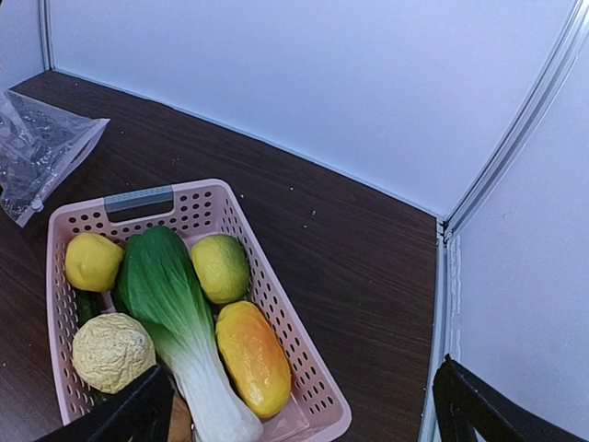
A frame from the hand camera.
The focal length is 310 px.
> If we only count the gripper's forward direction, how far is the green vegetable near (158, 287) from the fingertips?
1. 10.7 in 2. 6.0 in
2.
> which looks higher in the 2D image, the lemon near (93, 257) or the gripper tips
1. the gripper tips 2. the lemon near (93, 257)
2.
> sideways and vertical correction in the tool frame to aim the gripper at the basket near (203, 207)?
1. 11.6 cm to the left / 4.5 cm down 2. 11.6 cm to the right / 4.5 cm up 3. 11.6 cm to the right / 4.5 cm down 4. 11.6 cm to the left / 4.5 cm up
1.
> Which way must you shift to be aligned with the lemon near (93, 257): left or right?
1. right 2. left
2.
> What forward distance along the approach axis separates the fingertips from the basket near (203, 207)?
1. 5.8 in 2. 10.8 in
2.
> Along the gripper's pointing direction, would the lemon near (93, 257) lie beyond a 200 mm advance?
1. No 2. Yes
1.
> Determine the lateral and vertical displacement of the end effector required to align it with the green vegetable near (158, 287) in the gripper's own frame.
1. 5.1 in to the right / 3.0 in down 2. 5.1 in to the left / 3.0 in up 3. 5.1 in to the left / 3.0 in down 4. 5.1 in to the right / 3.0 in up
3.
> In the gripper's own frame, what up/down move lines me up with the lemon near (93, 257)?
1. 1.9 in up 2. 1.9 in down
2.
